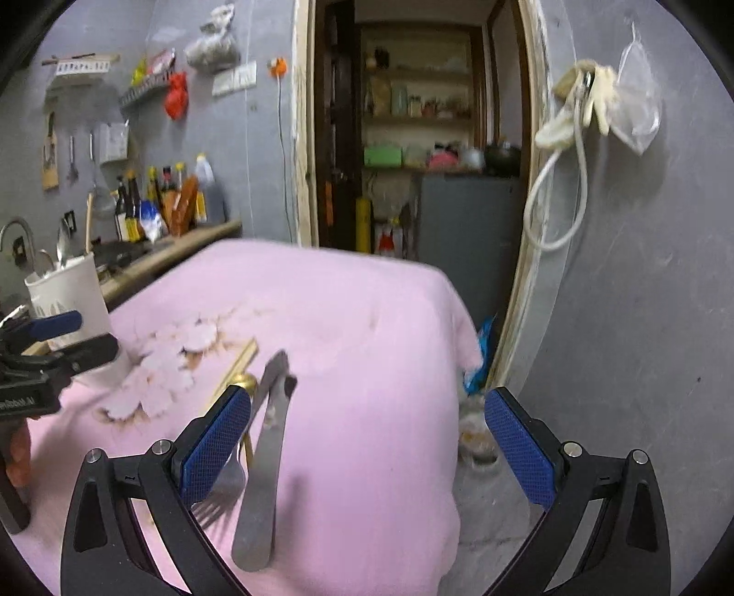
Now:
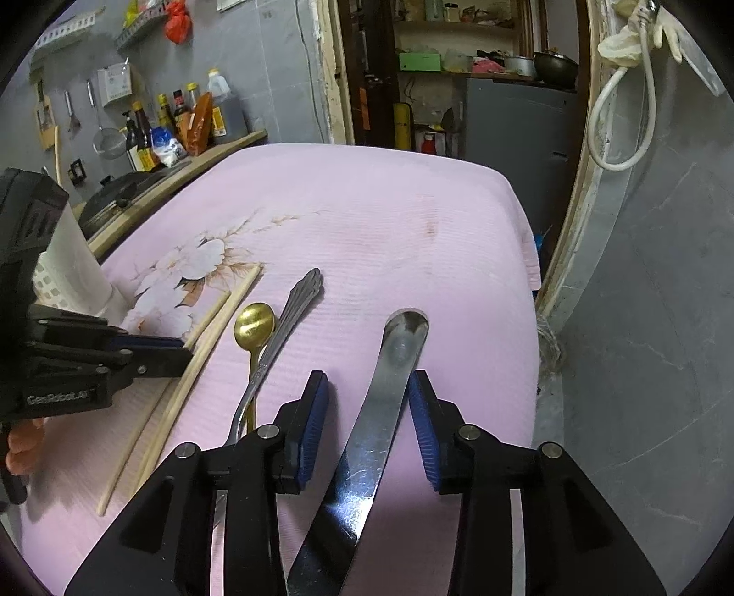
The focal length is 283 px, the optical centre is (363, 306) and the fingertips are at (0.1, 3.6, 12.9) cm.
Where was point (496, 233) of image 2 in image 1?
[422, 324]
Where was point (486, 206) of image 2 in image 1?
[419, 302]
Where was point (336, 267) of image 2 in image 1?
[302, 350]
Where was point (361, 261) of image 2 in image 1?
[321, 347]
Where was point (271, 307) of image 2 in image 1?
[255, 376]
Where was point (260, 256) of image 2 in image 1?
[246, 339]
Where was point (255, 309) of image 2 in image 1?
[246, 375]
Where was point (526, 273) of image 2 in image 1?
[453, 358]
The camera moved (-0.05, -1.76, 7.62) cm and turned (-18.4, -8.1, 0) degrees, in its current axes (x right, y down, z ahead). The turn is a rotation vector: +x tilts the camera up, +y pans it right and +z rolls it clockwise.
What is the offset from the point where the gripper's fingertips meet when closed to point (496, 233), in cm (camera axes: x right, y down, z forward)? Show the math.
In image 1: (422, 324)
Lens distortion: too large to triangulate
Depth by eye ≈ 20.3 cm
Right of the camera ≈ 10.6 cm
Down from the camera ≈ -5.8 cm
From the fingertips = (right, down, depth) - fingertips = (10.6, -5.8, 20.3) - (0.1, 3.6, 12.9) = (10.5, -9.4, 7.4) cm
Is that point where the fingertips would close? no
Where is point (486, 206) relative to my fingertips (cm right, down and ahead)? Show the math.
In image 1: (419, 302)
Lens distortion: too large to triangulate
Depth by eye ≈ 23.3 cm
Right of the camera ≈ 11.4 cm
Down from the camera ≈ -9.3 cm
From the fingertips = (right, down, depth) - fingertips = (11.4, -9.3, 23.3) - (0.1, 3.6, 12.9) = (11.3, -12.9, 10.4) cm
Is that point where the fingertips would close? no
